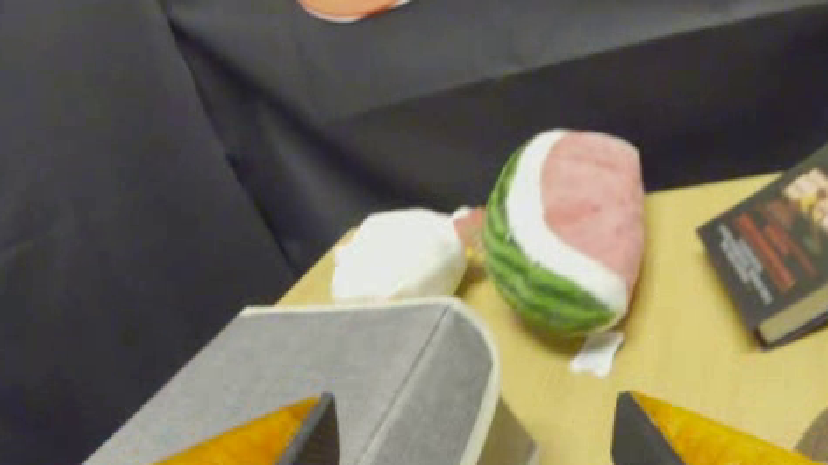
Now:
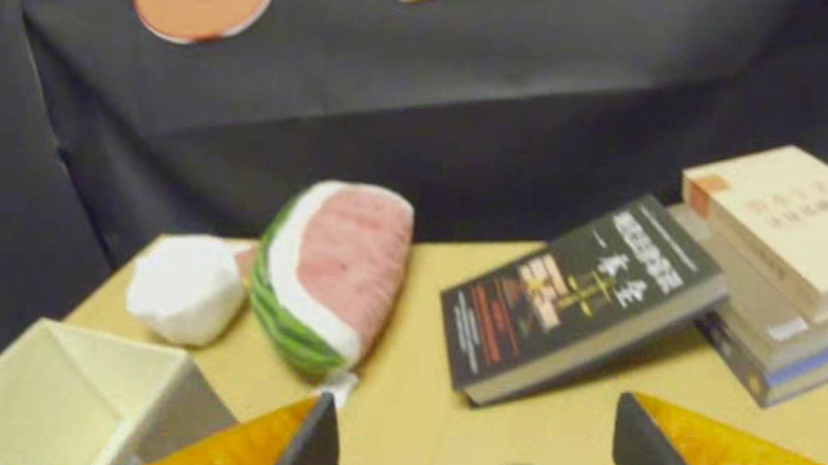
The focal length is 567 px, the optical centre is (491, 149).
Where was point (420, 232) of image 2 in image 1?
[647, 178]
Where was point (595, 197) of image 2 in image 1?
[822, 118]
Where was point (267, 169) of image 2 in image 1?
[459, 144]
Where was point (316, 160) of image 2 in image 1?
[517, 122]
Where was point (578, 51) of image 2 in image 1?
out of view
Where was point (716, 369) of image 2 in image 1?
out of view
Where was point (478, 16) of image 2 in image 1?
out of view
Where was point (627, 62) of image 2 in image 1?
out of view
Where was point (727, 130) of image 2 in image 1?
out of view
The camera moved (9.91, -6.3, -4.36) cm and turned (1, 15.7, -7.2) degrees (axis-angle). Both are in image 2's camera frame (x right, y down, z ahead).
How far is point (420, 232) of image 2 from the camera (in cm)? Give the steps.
Same point in image 1: (647, 178)
Lens distortion: too large to triangulate
Estimated depth ≈ 87.2 cm
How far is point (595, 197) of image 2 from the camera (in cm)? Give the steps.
Same point in image 1: (822, 118)
Lens distortion: too large to triangulate
Estimated depth ≈ 83.1 cm
